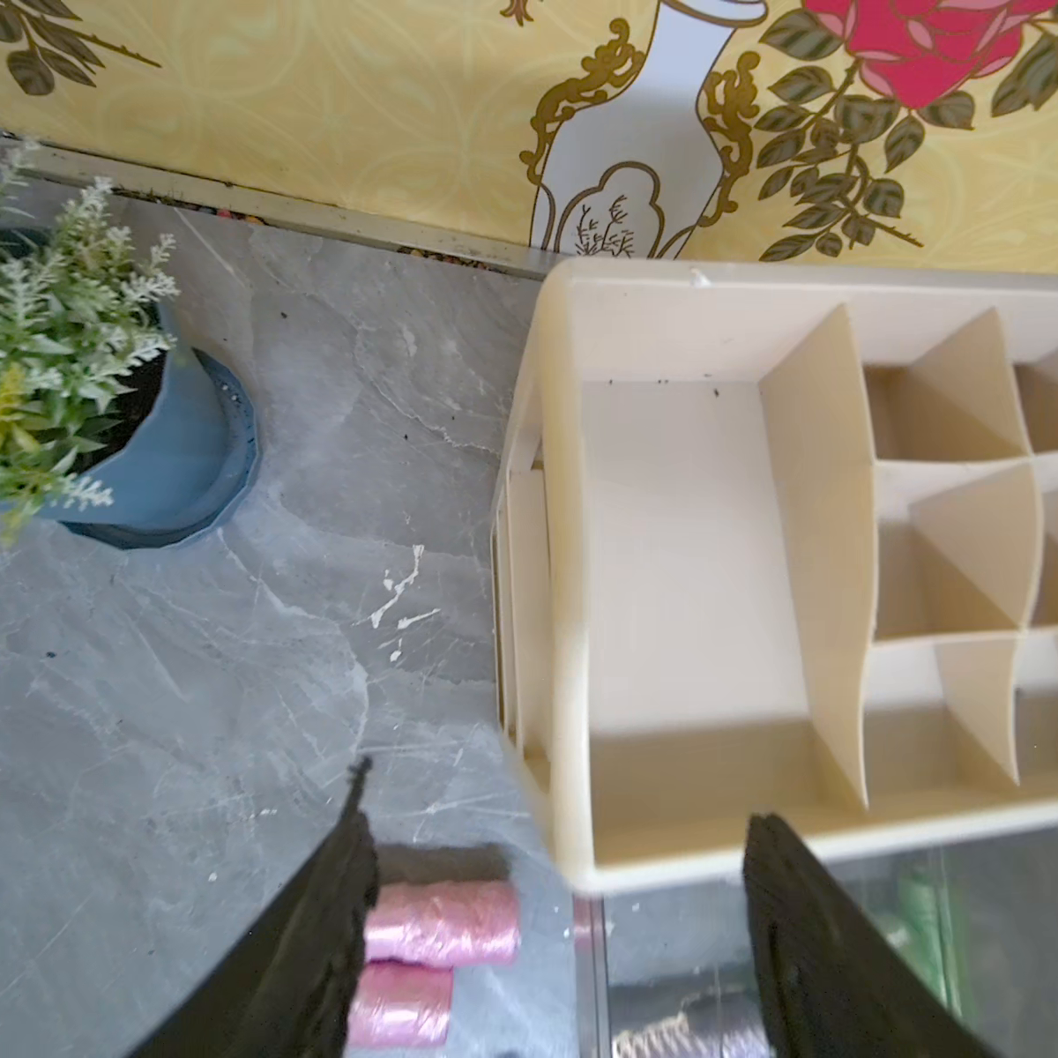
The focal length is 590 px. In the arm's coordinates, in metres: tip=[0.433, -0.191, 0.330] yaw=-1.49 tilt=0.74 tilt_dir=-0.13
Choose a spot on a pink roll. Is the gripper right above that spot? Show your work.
Pink roll: at (450, 923)
Going straight down, the gripper lands at: (463, 718)
Gap right in the picture: about -0.004 m
Gap up in the picture: about -0.104 m
Picture right, in the arm's axes = (cos(yaw), sin(yaw)) = (cos(-1.49), sin(-1.49)) = (0.081, -0.997)
Picture up, in the arm's axes = (-sin(yaw), cos(yaw)) = (0.997, 0.081)
Move = gap right * picture right + gap up * picture up = -0.004 * (0.081, -0.997) + (-0.104) * (0.997, 0.081) = (-0.104, -0.004) m
Target = tip + move = (0.433, -0.191) + (-0.104, -0.004) = (0.329, -0.195) m
Distance to move = sqrt((-0.104)^2 + (-0.004)^2) = 0.104 m
Lined up (within 0.02 m)? 0.104 >= 0.02, so no
